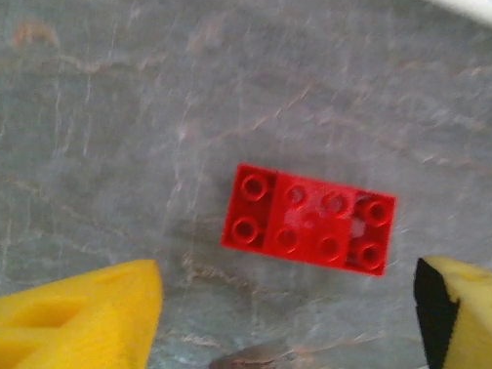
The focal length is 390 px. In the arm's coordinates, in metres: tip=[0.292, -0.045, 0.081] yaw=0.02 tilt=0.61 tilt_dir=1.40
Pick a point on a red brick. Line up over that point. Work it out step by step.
Red brick: at (309, 219)
Spot straight below the gripper: (269, 249)
Error right in the image ≈ 0.016 m
Error up in the image ≈ 0.011 m
Image right, in the arm's axes = (cos(yaw), sin(yaw)) = (cos(0.02), sin(0.02)) = (1.000, 0.020)
Image up, in the arm's axes = (-sin(yaw), cos(yaw)) = (-0.020, 1.000)
Move = error right × image right + error up × image up = 0.016 × (1.000, 0.020) + 0.011 × (-0.020, 1.000) = (0.016, 0.011) m
Goal = tip + move = (0.292, -0.045) + (0.016, 0.011) = (0.308, -0.034) m
Length of the move = √(0.016² + 0.011²) = 0.019 m
Lined up before moving (within 0.02 m)? 0.019 < 0.02, so yes
